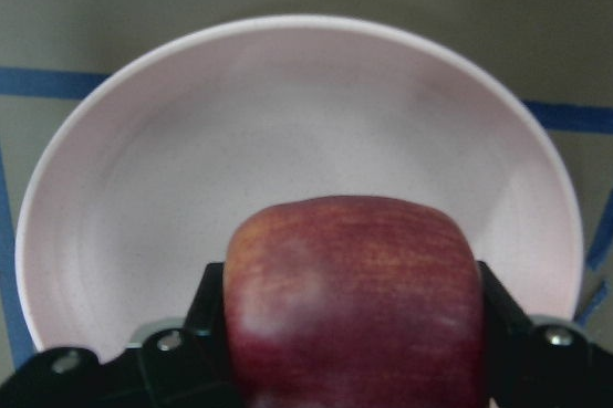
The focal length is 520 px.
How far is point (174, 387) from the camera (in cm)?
8.6
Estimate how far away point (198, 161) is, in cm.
18.4
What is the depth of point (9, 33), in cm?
17.2
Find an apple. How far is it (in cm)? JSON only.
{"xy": [352, 291], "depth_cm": 11.5}
